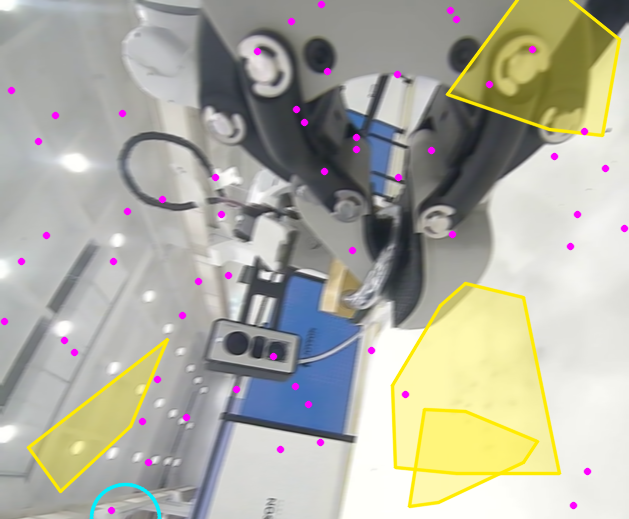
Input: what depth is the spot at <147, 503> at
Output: 18.4 feet
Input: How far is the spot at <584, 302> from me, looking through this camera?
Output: 0.6 feet
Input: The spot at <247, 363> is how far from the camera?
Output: 0.9 feet
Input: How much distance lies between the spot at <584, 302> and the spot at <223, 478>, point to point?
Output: 9.8 feet
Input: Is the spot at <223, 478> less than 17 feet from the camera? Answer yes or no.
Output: yes
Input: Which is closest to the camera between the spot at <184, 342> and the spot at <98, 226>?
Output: the spot at <98, 226>
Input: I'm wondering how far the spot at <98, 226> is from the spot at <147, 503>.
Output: 14.5 feet
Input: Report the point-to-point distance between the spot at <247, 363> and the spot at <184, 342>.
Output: 25.2 feet
